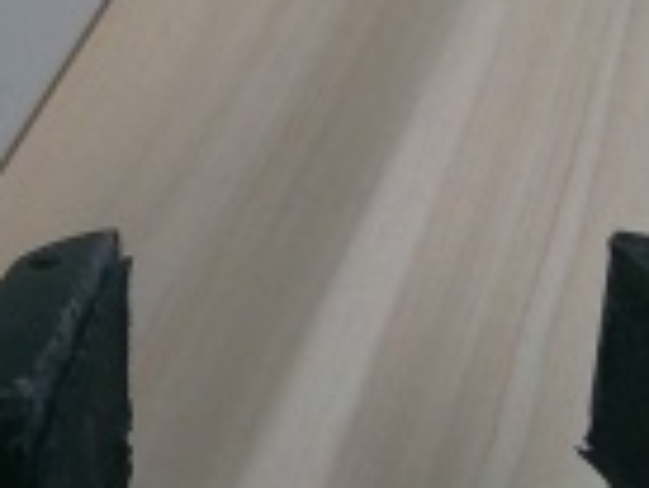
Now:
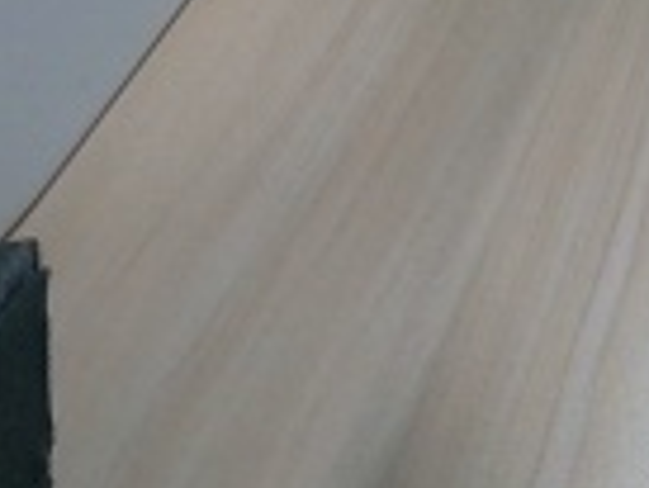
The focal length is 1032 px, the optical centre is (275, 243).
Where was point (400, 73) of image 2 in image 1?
[340, 41]
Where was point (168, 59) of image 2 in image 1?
[102, 47]
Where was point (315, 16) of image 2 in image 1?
out of view
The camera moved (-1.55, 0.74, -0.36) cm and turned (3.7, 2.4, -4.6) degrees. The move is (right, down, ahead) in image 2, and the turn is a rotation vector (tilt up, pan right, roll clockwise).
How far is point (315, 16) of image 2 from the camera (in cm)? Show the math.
Same point in image 1: out of view, so can't triangulate
Depth by eye ≈ 22.2 cm
